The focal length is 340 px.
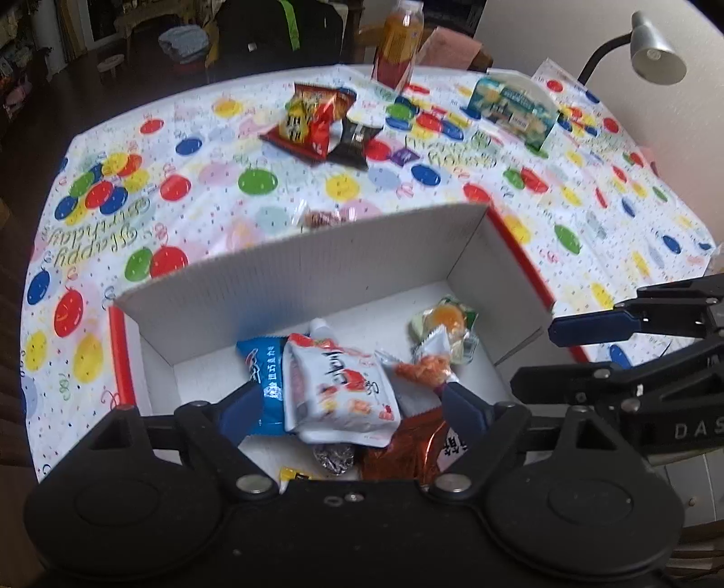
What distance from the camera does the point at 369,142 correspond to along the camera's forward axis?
42.1cm

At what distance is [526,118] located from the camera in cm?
46.6

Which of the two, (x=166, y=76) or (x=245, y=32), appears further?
(x=166, y=76)

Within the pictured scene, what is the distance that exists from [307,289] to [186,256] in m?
0.15

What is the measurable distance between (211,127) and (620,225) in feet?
2.26

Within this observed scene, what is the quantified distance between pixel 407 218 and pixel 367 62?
900 millimetres

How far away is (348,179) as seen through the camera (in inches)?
14.90

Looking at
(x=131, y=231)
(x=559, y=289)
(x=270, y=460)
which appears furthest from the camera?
(x=559, y=289)

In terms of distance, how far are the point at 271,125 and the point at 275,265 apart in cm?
31.8

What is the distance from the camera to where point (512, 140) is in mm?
499

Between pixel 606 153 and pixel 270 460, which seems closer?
pixel 270 460

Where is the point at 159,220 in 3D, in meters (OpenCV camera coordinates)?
(-0.215, -0.095, 0.315)

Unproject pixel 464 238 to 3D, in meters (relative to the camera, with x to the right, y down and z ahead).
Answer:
(0.093, -0.059, 0.272)

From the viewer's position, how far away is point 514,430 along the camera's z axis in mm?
79

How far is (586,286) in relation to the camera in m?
0.36

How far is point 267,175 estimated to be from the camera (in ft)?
1.20

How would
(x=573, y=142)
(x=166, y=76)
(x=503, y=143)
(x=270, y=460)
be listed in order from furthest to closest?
(x=166, y=76), (x=573, y=142), (x=503, y=143), (x=270, y=460)

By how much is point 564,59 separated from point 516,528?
4.076 ft

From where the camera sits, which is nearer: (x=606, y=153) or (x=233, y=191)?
(x=233, y=191)

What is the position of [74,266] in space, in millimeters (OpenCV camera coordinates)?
(-309, -46, 273)

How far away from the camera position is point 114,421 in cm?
7.4

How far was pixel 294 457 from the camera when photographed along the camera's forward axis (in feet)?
0.77

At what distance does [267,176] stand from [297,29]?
5.540 ft
